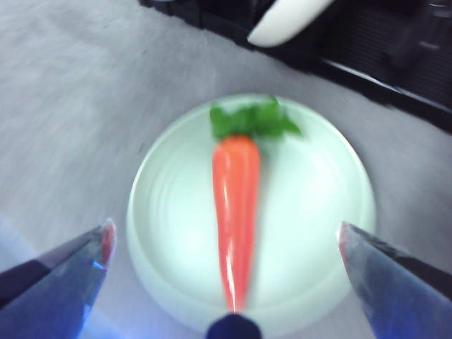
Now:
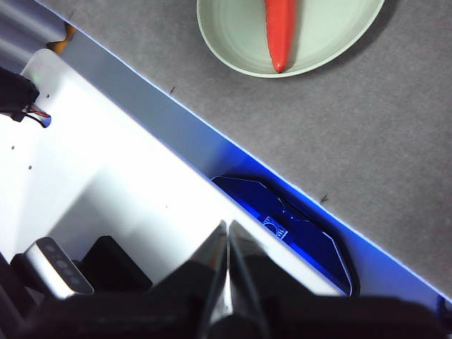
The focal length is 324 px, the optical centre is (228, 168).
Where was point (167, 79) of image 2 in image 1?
hidden
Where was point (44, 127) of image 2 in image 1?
out of view
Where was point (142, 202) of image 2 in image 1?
out of view
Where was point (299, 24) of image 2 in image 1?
[259, 240]
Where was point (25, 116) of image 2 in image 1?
out of view
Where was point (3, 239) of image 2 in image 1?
out of view
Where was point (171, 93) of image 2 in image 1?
hidden
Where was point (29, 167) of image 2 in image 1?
out of view
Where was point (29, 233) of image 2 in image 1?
out of view
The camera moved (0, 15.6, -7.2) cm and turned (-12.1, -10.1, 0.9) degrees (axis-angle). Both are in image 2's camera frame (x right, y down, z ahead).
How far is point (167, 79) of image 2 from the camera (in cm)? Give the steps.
In image 1: hidden, so can't triangulate
Depth ≈ 39.7 cm
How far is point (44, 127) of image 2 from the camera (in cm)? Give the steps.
In image 1: out of view, so can't triangulate
Depth ≈ 46.2 cm
